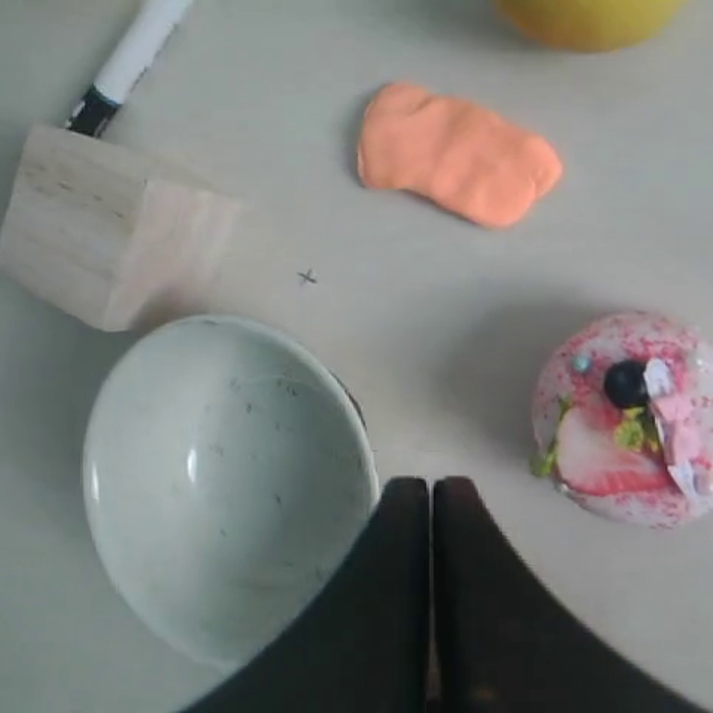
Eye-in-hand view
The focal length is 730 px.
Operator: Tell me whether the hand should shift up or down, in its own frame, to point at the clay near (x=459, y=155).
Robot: Up
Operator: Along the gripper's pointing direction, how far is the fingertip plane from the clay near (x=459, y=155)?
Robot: Roughly 7.3 in
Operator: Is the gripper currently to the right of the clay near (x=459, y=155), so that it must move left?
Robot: No
